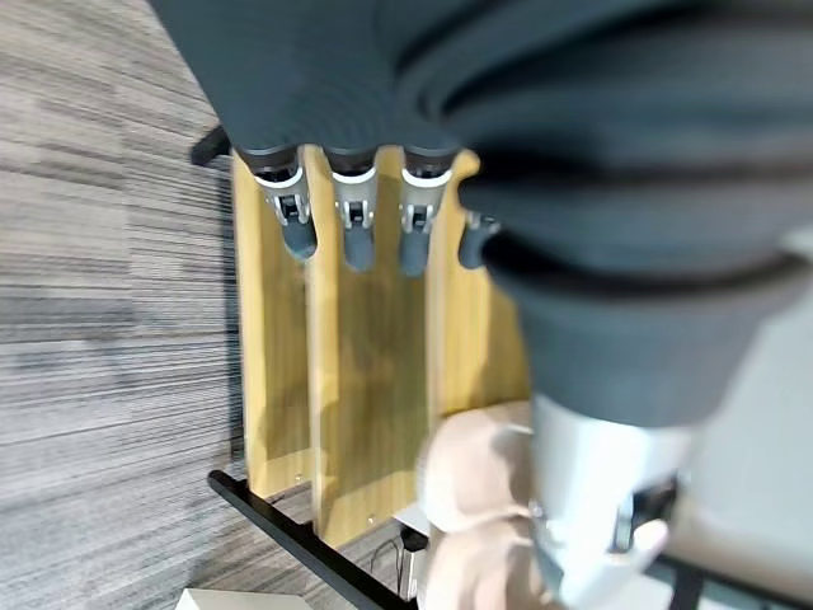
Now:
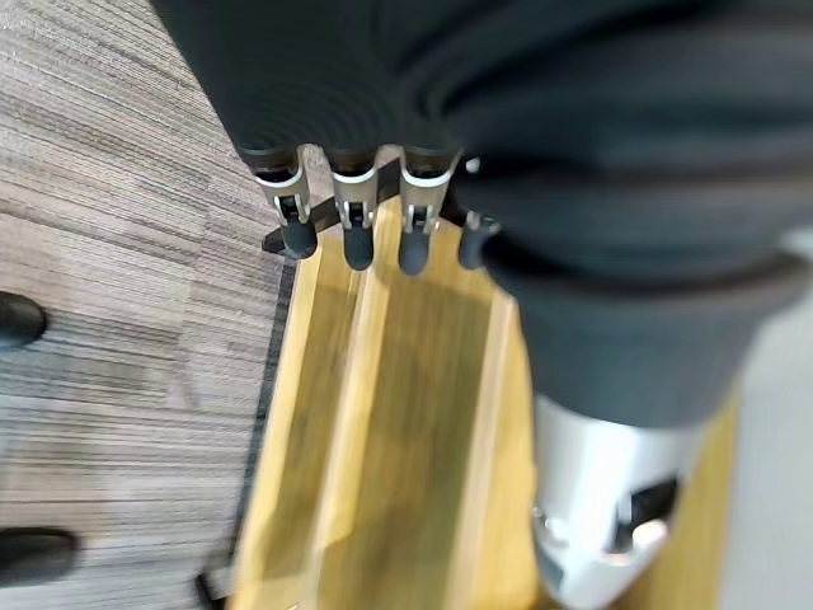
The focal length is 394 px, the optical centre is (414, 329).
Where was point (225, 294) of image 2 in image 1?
[164, 215]
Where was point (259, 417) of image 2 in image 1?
[231, 332]
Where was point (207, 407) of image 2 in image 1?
[178, 329]
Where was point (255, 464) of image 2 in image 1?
[239, 375]
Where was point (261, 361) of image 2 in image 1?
[218, 280]
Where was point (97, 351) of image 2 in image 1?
[51, 290]
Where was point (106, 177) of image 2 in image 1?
[1, 100]
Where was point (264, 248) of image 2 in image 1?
[192, 162]
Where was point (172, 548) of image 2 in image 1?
[181, 455]
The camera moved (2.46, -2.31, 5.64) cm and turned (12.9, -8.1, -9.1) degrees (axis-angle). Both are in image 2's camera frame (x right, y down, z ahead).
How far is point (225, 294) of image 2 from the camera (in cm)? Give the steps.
In image 1: (164, 215)
Lens distortion: small
Without the rotation = (164, 215) rotated by (-12.9, 8.1, 9.1) degrees = (257, 282)
Parallax in x = 257 - 225 = 32 px
Pixels from centre = 257 - 414 = -157 px
Depth = (focal length × move right - pixels from centre × move ahead) / parallax = (394 × 2.46 - (-157) × 5.64) / 32 = (969.24 - (-885.48)) / 32 = 1854.72 / 32 = 58.0 cm
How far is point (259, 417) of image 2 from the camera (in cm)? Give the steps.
In image 1: (231, 332)
Lens distortion: small
Without the rotation = (231, 332) rotated by (-12.9, 8.1, 9.1) degrees = (287, 395)
Parallax in x = 287 - 259 = 28 px
Pixels from centre = 287 - 414 = -127 px
Depth = (focal length × move right - pixels from centre × move ahead) / parallax = (394 × 2.46 - (-127) × 5.64) / 28 = (969.24 - (-716.28)) / 28 = 1685.52 / 28 = 60.2 cm
